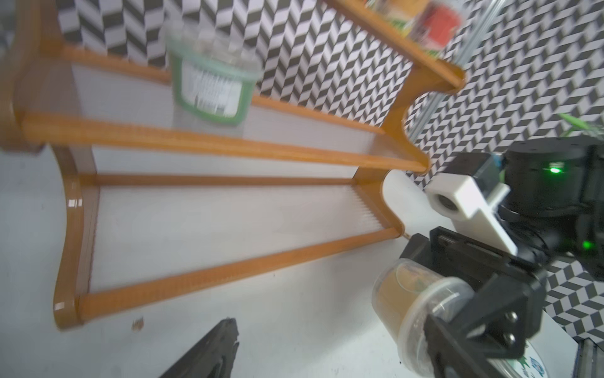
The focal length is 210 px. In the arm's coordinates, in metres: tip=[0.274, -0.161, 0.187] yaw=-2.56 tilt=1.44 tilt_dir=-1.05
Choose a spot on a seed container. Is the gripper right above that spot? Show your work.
Seed container: at (408, 294)
Where the gripper would land: below the picture
Gap right in the picture ≈ 0.087 m
Gap up in the picture ≈ 0.045 m
Picture right, in the arm's axes = (cos(yaw), sin(yaw)) = (cos(-2.56), sin(-2.56)) = (-0.836, -0.549)
Picture up, in the arm's axes = (-sin(yaw), cos(yaw)) = (0.549, -0.836)
Move = gap right × picture right + gap up × picture up = 0.087 × (-0.836, -0.549) + 0.045 × (0.549, -0.836) = (-0.048, -0.085) m
Goal = tip + move = (0.274, -0.161) + (-0.048, -0.085) = (0.226, -0.246) m
Length of the move = √((-0.048)² + (-0.085)²) = 0.098 m
Lined up (within 0.02 m)? 0.098 ≥ 0.02, so no
